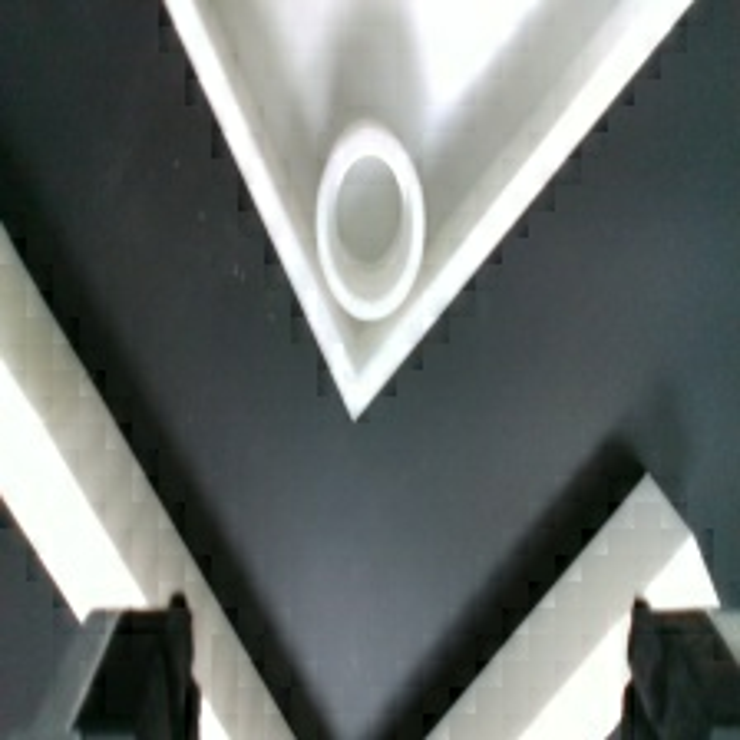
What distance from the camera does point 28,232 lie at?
0.590 feet

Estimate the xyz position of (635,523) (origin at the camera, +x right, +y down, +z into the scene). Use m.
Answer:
(0.097, 0.033, 0.195)

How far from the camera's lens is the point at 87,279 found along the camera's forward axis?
0.183 metres

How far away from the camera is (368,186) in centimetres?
18.1

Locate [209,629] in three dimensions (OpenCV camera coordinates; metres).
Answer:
(-0.060, 0.054, 0.191)

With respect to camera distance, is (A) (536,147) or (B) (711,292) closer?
(A) (536,147)

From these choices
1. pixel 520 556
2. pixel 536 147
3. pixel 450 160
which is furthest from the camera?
pixel 520 556

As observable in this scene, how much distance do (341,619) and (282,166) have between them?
4.04 inches

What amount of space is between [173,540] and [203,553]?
1.4 cm

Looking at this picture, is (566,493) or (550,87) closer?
(550,87)

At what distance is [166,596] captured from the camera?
18.0 centimetres

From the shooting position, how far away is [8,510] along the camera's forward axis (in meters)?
0.195

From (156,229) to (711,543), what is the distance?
0.224m

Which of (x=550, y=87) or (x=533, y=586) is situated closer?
(x=550, y=87)

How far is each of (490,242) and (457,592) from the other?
0.295 feet

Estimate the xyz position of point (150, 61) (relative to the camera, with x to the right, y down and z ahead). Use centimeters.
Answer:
(-7.4, -5.6, 17.2)

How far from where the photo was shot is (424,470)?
20.1 cm

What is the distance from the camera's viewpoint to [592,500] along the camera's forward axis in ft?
0.676

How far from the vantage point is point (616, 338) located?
0.195 meters

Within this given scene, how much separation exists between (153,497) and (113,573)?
0.024 m

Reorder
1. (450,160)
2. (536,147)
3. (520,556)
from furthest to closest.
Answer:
(520,556) > (450,160) > (536,147)

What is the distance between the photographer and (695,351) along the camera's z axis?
19.8 centimetres

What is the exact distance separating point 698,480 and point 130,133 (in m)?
0.223
